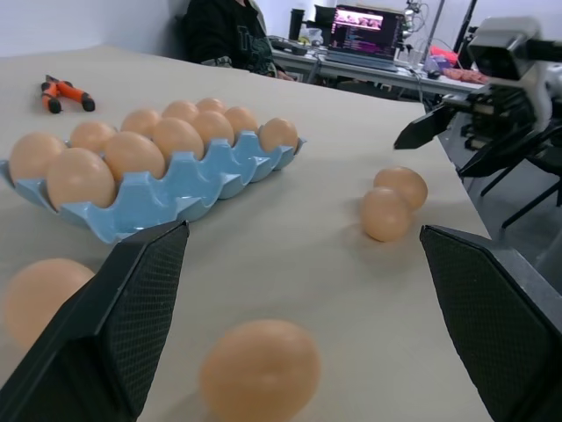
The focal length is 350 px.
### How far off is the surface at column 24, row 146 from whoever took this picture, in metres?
0.229 metres

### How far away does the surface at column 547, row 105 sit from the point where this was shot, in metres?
0.286 metres

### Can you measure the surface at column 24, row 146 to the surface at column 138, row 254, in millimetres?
218 millimetres

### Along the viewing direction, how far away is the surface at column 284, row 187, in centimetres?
33.2 centimetres

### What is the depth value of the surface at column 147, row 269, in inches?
2.9 inches

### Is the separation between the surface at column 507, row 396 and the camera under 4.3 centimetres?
No

